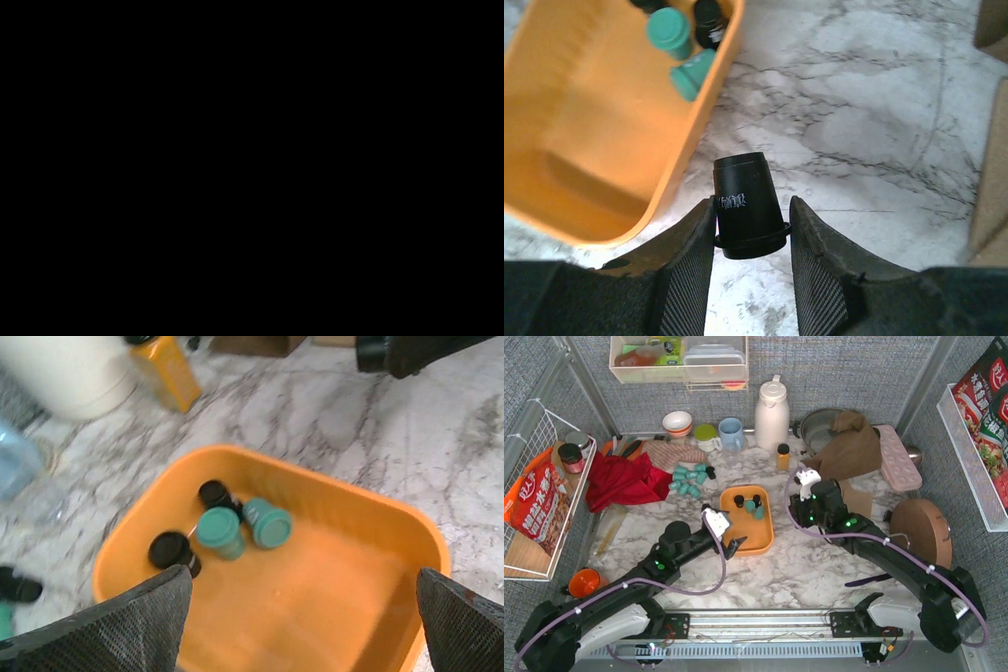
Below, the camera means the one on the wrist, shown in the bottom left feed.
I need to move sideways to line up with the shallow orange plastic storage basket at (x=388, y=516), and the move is 0.065 m to the right.
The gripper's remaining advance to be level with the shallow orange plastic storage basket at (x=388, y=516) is 0.107 m.
